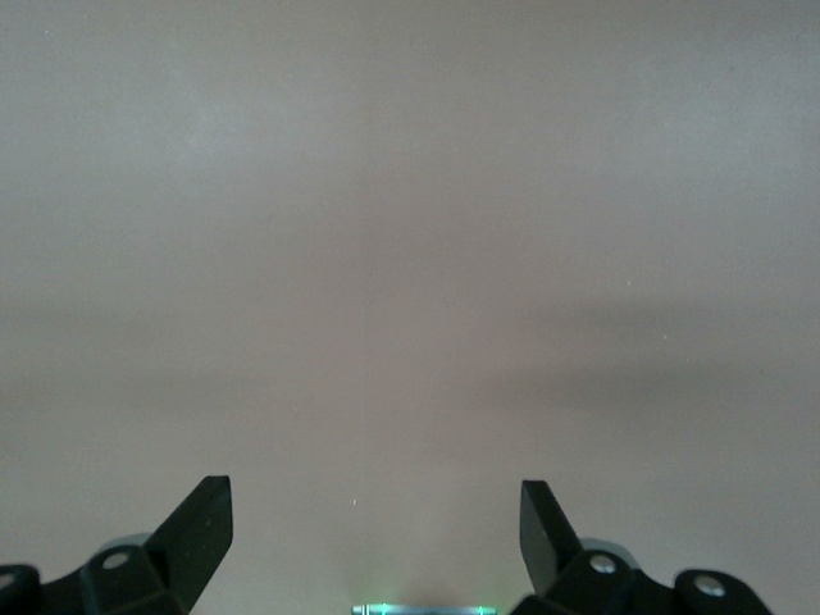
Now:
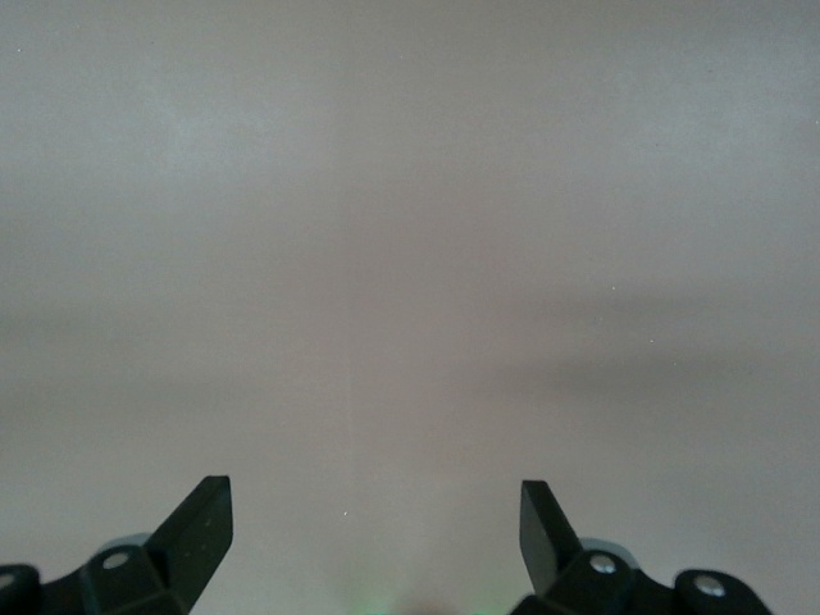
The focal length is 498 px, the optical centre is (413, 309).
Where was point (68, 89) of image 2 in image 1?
[94, 71]
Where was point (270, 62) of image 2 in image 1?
[295, 49]
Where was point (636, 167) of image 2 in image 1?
[655, 162]
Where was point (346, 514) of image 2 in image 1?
[355, 503]
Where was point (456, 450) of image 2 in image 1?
[467, 441]
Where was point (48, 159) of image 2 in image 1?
[71, 140]
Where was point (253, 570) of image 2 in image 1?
[260, 557]
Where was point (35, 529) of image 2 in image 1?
[45, 510]
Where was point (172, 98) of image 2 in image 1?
[196, 82]
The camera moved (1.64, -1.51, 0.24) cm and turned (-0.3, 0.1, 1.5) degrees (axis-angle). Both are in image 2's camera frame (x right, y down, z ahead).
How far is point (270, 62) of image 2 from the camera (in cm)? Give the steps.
Same point in image 1: (295, 49)
Lens distortion: small
Corrected for the turn = (295, 49) rotated by (0.3, -0.1, -1.5) degrees = (287, 49)
Parallax in x = 287 − 270 = 17 px
Pixels from centre = 287 − 413 = -126 px
Depth = (focal length × move right − pixels from centre × move ahead) / parallax = (498 × 1.64 − (-126) × 0.24) / 17 = (816.72 − (-30.24)) / 17 = 846.96 / 17 = 49.8 cm
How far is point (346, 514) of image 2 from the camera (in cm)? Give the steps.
Same point in image 1: (355, 503)
Lens distortion: small
Corrected for the turn = (355, 503) rotated by (0.3, -0.1, -1.5) degrees = (359, 501)
Parallax in x = 359 − 346 = 13 px
Pixels from centre = 359 − 413 = -54 px
Depth = (focal length × move right − pixels from centre × move ahead) / parallax = (498 × 1.64 − (-54) × 0.24) / 13 = (816.72 − (-12.96)) / 13 = 829.68 / 13 = 63.8 cm
